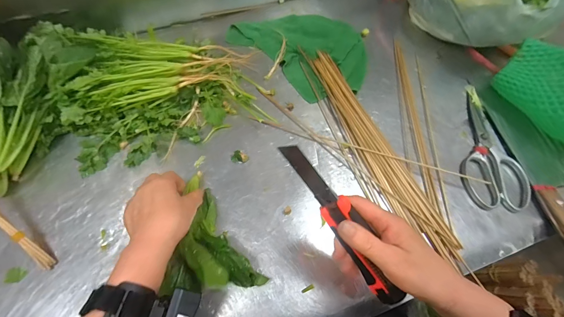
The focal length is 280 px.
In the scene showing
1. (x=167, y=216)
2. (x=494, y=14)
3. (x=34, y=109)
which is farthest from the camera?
(x=494, y=14)

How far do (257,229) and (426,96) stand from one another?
38.8 cm

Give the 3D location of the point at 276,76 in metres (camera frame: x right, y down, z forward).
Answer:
(-0.010, -0.151, 0.512)

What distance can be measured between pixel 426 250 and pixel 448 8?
1.539 feet

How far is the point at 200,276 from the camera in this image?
0.328 metres

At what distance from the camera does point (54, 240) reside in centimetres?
38.2

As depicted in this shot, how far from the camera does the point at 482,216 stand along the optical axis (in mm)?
410

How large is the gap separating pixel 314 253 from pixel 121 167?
0.319 metres

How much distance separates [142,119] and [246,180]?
19.2 centimetres

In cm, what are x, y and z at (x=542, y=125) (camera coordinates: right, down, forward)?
(43.3, -5.4, 46.1)

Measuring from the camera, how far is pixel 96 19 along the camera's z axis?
0.500 meters

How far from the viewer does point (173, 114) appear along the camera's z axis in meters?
0.456

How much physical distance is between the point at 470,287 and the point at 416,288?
54mm

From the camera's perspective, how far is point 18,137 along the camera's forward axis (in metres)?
0.396

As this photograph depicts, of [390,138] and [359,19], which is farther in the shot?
[359,19]

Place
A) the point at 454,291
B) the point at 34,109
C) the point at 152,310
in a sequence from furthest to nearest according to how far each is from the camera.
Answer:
the point at 34,109, the point at 152,310, the point at 454,291

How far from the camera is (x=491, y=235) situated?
0.400 metres

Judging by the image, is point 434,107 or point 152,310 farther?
point 434,107

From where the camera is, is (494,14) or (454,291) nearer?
(454,291)

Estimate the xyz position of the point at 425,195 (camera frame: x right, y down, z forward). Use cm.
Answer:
(21.5, 5.5, 41.6)

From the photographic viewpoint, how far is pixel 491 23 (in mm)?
475

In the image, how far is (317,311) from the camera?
1.158 ft

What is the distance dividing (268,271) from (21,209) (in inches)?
14.36
